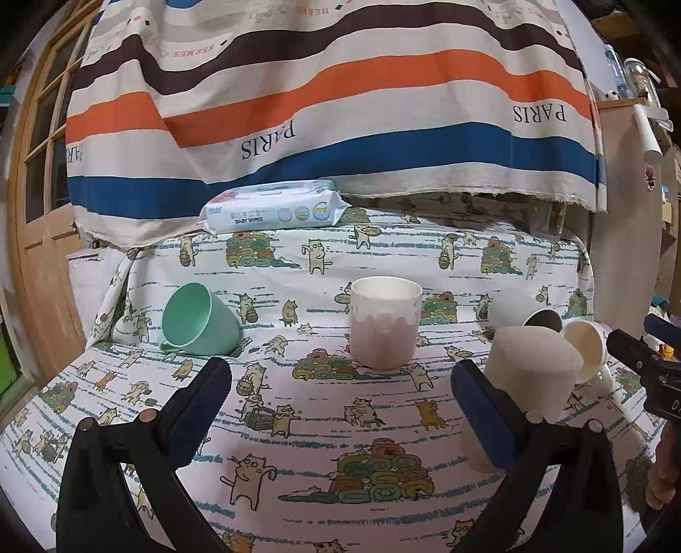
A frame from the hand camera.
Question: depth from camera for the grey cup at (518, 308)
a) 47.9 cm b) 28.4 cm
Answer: b) 28.4 cm

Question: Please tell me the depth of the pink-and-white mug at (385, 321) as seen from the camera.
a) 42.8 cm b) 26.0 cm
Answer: b) 26.0 cm

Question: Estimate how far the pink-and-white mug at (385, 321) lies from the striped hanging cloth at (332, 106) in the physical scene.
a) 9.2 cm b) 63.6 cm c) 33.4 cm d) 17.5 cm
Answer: c) 33.4 cm

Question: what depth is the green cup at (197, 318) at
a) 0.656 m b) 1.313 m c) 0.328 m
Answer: c) 0.328 m

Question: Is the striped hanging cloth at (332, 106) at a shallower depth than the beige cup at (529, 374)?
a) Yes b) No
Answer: b) No

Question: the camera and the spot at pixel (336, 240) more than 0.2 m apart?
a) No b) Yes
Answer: b) Yes

